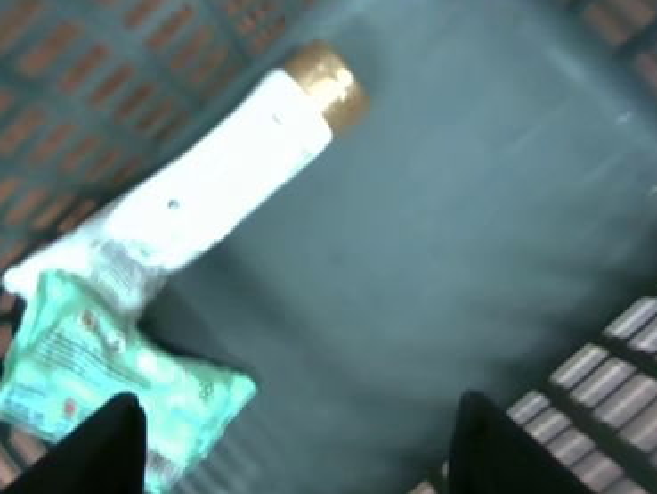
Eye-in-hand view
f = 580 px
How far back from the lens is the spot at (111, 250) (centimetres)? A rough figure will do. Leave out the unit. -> 29
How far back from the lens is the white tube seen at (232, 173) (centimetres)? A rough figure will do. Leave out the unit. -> 29
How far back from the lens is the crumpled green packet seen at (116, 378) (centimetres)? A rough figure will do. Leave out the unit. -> 29
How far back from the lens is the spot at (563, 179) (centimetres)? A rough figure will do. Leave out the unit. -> 32
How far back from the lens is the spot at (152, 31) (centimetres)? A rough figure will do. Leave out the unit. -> 23
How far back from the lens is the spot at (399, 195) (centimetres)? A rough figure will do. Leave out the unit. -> 32
